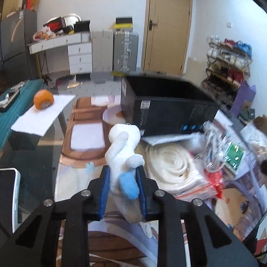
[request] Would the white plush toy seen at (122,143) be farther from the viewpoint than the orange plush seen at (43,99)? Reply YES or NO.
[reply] NO
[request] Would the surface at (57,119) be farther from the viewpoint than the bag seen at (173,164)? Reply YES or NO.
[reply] YES
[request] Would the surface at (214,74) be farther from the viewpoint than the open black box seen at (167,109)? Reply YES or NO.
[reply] YES
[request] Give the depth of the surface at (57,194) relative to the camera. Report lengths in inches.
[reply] The camera is 4.8 in from the surface at (57,194).
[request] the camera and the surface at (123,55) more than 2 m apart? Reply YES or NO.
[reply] NO
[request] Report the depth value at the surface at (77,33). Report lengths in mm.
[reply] Approximately 1186 mm.
